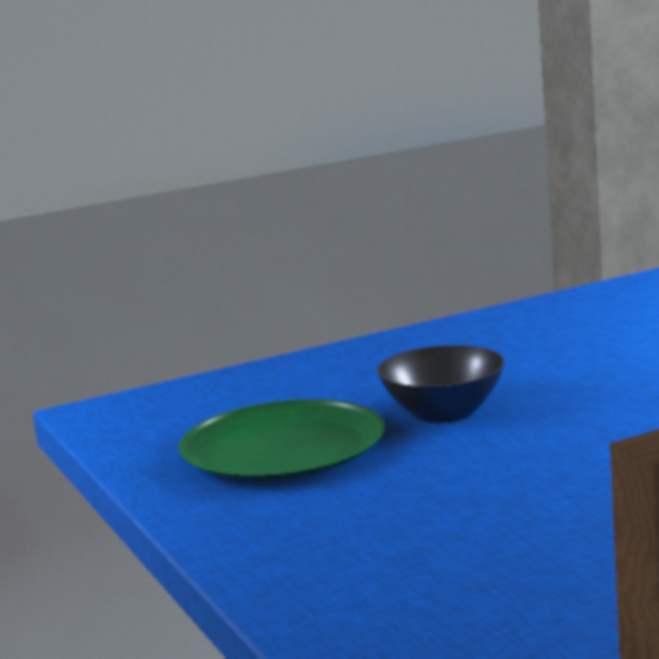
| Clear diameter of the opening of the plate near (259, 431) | 14 cm |
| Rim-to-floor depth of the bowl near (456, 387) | 3 cm |
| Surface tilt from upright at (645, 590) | 0° |
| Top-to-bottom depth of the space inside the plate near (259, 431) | 1 cm |
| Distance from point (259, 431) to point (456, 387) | 15 cm |
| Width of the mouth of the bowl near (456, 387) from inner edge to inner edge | 9 cm |
